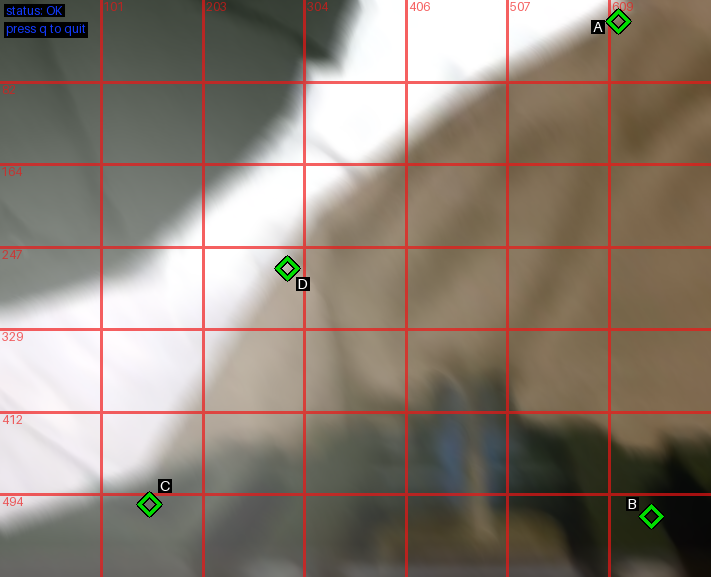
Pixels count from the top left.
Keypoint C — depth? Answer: ~8.5 centimeters
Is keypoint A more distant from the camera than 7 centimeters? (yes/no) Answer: yes
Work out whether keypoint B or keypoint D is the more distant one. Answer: keypoint D
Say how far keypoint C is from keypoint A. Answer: ~16.6 centimeters
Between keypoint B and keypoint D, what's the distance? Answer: ~10.6 centimeters
